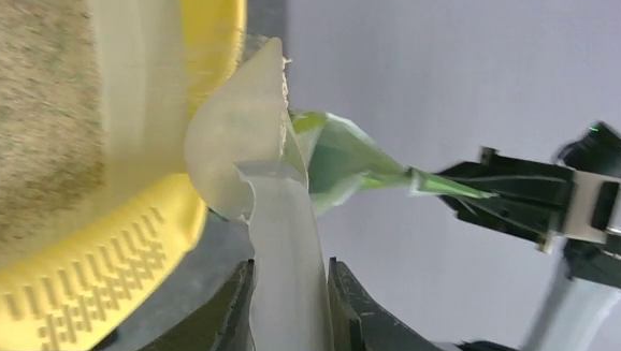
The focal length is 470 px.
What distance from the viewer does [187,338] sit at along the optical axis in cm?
8.1

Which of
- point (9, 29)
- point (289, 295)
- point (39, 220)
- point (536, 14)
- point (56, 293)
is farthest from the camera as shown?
point (536, 14)

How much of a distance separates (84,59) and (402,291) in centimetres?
77.6

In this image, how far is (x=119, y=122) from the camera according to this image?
15.98 inches

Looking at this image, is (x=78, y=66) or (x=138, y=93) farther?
(x=138, y=93)

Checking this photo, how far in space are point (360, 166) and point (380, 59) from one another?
532 millimetres

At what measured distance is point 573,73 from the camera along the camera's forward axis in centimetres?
77.1

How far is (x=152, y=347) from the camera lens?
3.04 inches

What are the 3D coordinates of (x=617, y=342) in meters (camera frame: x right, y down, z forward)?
(0.569, 0.311, 0.848)

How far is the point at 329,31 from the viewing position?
2.874ft

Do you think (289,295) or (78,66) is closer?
(289,295)

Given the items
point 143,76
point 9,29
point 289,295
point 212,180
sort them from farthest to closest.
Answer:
point 143,76 > point 9,29 > point 212,180 > point 289,295

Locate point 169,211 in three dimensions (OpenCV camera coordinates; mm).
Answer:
(-112, 29, 362)

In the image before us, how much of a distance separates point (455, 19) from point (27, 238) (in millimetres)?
724

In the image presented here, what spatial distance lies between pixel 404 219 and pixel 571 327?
1.375ft

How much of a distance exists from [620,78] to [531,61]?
0.14 m

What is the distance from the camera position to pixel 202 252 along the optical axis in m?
0.60

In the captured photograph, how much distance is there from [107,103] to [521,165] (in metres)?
0.38

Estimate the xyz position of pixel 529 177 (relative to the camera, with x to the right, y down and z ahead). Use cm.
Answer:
(19.4, 0.2, 41.8)

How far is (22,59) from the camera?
1.020 feet

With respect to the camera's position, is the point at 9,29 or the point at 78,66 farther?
the point at 78,66

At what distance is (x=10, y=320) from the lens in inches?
9.01

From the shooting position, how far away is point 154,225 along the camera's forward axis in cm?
34.6
